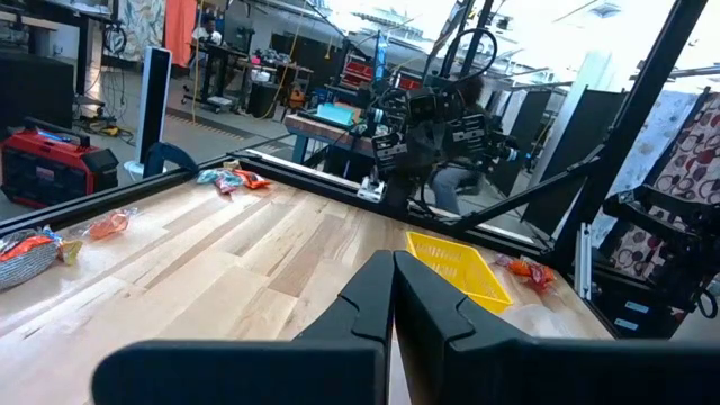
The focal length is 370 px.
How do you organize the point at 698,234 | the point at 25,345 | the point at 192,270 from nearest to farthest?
the point at 25,345
the point at 192,270
the point at 698,234

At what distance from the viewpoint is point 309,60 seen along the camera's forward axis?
5097 mm

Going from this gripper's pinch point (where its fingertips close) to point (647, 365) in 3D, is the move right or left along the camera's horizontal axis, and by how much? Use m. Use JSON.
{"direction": "right", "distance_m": 0.018}

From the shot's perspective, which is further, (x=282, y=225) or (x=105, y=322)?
(x=282, y=225)

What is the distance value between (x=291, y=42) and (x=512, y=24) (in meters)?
2.905

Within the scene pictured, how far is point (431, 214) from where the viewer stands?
30.88 inches

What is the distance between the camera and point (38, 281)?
32.3cm

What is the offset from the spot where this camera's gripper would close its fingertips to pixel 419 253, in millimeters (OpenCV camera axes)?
(75, 53, 439)

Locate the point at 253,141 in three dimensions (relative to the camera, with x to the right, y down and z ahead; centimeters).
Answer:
(-134.9, -80.1, 452.0)

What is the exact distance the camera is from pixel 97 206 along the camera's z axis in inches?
17.78

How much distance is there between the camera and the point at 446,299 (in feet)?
0.238

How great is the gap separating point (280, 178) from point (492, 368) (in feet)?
2.496

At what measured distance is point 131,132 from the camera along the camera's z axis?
11.499ft

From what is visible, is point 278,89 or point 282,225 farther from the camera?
point 278,89

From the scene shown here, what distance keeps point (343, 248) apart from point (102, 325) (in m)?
0.327

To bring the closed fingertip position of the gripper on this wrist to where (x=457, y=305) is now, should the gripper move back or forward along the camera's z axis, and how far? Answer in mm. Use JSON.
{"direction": "back", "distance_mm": 39}

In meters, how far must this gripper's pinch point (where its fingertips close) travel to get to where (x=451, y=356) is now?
0.053

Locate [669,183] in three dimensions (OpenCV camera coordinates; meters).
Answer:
(2.294, -0.162, 2.689)

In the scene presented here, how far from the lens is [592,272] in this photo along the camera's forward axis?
2.399 ft

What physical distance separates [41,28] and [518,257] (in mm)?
4007

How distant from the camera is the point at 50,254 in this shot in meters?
0.353

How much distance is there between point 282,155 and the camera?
2.359 metres

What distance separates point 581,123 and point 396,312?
4487 mm

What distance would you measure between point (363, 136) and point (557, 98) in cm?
388.5

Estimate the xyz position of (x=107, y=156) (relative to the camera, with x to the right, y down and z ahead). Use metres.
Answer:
(-1.331, -0.254, 1.884)

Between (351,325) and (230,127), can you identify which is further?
(230,127)

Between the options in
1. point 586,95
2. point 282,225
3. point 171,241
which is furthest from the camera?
point 586,95
